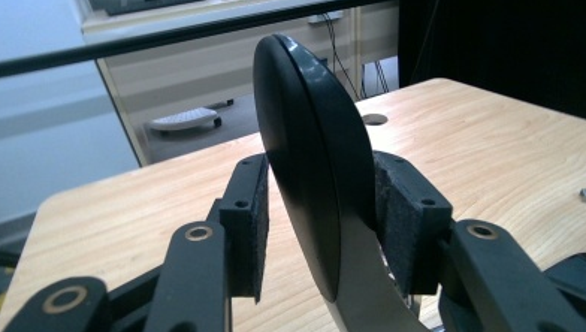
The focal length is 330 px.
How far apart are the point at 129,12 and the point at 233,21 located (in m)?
0.636

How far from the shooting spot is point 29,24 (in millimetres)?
1054

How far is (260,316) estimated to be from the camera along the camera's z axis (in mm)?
290

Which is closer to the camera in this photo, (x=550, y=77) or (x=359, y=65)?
(x=550, y=77)

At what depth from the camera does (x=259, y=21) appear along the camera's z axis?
3.757 feet

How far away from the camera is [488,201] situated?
0.381 meters

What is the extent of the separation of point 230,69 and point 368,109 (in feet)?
3.415

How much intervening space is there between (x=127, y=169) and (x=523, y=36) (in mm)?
1704

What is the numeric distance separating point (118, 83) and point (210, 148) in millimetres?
977

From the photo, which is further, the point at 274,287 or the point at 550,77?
the point at 550,77

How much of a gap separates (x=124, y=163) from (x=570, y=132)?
148.2 centimetres

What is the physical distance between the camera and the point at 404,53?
1.502 meters

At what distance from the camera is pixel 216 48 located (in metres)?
1.424

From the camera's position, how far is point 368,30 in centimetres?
164.7

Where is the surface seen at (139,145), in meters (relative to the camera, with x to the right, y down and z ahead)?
(-0.683, -0.090, 1.428)

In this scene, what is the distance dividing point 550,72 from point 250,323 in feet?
4.686

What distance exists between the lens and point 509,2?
1229mm

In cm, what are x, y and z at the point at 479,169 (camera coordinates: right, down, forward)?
(24.6, 0.5, 43.2)

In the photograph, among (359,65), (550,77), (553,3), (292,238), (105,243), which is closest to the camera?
(292,238)

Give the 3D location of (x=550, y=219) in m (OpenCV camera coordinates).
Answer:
(0.273, 0.056, 0.348)

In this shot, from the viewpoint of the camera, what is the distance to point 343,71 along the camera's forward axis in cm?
168.6

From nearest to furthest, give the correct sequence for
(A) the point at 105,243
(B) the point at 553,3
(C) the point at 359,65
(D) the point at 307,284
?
1. (D) the point at 307,284
2. (A) the point at 105,243
3. (B) the point at 553,3
4. (C) the point at 359,65

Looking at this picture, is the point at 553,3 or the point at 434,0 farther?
the point at 434,0
